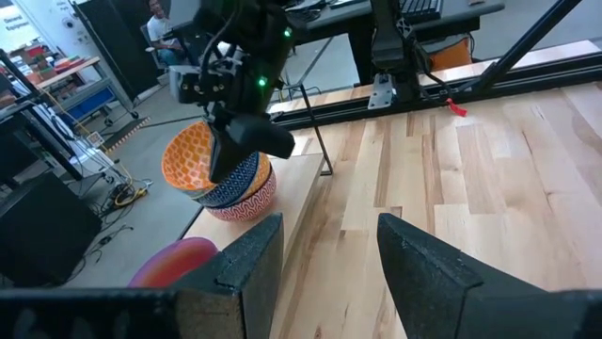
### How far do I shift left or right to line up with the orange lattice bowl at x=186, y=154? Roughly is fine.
left 17 cm

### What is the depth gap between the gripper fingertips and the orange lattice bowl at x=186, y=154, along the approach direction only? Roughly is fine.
about 31 cm

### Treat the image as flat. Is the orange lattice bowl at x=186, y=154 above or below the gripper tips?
above

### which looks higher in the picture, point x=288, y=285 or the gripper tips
the gripper tips

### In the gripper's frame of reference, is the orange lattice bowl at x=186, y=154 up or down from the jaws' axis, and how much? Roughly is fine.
down 7 cm

